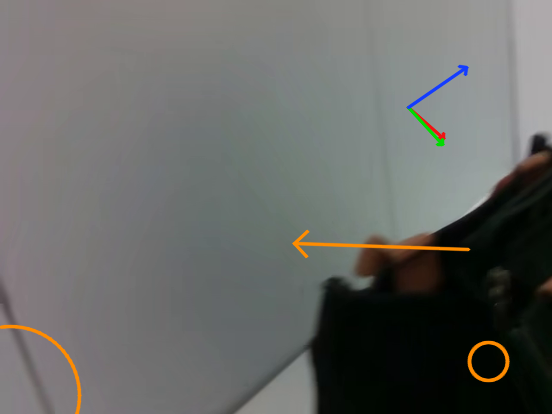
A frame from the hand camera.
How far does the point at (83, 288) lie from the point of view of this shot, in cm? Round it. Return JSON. {"result_cm": 39}
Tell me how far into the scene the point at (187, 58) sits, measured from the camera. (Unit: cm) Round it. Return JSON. {"result_cm": 41}
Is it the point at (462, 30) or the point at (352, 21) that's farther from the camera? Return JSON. {"result": "point at (462, 30)"}
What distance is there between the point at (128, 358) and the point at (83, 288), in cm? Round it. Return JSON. {"result_cm": 8}
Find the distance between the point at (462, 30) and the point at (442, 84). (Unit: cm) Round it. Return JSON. {"result_cm": 8}
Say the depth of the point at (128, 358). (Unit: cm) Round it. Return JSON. {"result_cm": 44}
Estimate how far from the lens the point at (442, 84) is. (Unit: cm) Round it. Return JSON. {"result_cm": 71}
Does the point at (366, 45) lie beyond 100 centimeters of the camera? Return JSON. {"result": false}
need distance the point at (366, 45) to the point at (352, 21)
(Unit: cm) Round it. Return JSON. {"result_cm": 4}
